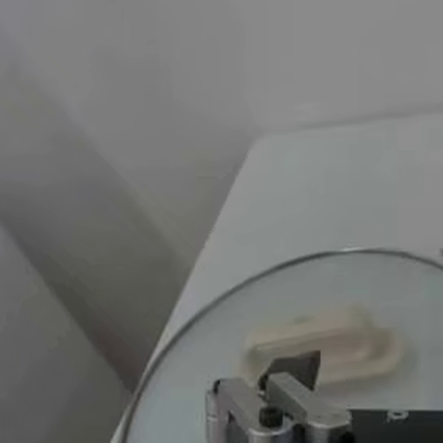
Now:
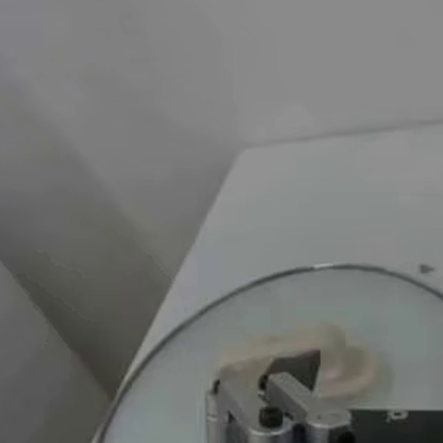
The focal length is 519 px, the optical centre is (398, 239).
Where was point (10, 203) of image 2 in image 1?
[27, 193]
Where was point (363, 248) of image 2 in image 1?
[384, 233]
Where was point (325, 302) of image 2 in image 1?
[348, 285]
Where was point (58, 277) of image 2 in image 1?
[75, 267]
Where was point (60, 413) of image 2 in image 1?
[80, 401]
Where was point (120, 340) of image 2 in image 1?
[136, 330]
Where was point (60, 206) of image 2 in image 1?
[76, 196]
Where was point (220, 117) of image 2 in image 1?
[236, 104]
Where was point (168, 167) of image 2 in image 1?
[184, 155]
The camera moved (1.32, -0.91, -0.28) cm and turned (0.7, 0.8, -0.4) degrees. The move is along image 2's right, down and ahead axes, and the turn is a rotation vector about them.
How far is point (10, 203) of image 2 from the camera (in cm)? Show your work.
Match in image 1: (27, 193)
Lens distortion: too large to triangulate
Estimated depth ≈ 74.4 cm
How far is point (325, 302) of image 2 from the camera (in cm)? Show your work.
Match in image 1: (348, 285)
Lens distortion: small
With the camera's turn undone = (348, 285) rotated by (-0.7, -0.8, 0.4) degrees = (340, 291)
Disparity in x = 340 − 325 = 15 px
Pixels from centre = 340 − 398 = -58 px
Depth = (focal length × move right − pixels from centre × move ahead) ÷ disparity = (519 × 1.32 − (-58) × (-0.28)) ÷ 15 = (685.08 − 16.24) ÷ 15 = 668.84 ÷ 15 = 44.6 cm
